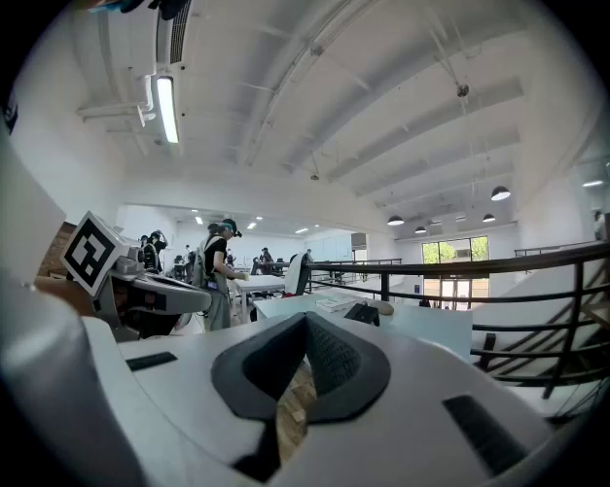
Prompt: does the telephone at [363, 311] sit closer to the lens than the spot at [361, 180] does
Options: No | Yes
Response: Yes

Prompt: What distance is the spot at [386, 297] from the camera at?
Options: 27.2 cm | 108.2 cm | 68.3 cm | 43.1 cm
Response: 108.2 cm

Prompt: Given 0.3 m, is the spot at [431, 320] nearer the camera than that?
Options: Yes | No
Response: No

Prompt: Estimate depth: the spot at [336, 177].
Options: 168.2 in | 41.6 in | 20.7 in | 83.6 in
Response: 168.2 in

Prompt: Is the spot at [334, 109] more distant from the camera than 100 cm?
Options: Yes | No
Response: Yes

